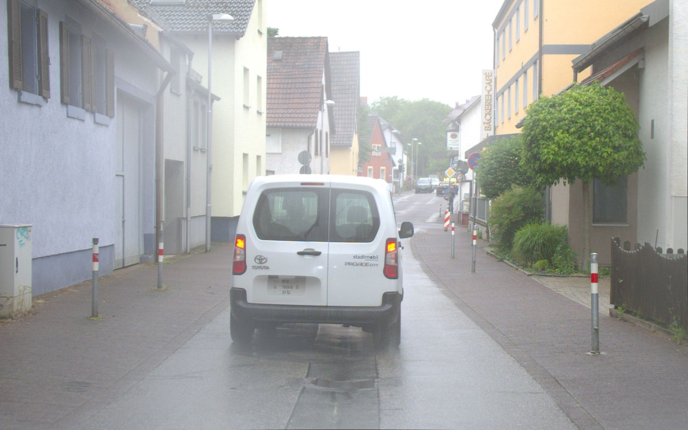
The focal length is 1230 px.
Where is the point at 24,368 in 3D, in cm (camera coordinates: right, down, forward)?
(-261, 129, 1009)

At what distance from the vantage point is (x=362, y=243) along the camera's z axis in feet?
39.2

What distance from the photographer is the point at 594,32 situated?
37.9 metres

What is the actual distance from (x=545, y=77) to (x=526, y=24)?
7822 mm

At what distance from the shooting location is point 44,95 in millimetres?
16398

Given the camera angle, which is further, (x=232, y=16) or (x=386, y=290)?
(x=232, y=16)

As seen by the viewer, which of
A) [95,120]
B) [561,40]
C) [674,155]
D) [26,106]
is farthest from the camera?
[561,40]

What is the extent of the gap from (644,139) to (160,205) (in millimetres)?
10585

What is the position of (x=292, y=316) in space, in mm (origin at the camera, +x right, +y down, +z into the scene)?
(-472, 1020, 11892)

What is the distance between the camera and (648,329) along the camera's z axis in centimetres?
1418

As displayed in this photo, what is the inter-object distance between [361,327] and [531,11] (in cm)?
3564

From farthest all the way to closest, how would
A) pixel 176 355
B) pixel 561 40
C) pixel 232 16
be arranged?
pixel 561 40
pixel 232 16
pixel 176 355

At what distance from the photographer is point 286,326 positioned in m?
11.9

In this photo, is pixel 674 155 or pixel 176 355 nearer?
pixel 176 355

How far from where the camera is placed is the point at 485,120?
69.4 m

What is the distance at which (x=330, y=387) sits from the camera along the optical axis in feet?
33.4

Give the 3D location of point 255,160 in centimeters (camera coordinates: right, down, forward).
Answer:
(-287, -167, 4094)

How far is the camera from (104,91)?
20.5m

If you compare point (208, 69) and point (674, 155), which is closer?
point (674, 155)

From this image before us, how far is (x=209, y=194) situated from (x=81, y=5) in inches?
605

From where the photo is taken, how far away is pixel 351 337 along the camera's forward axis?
11943 mm

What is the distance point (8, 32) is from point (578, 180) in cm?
1407

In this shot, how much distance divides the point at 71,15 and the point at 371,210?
8.03 metres
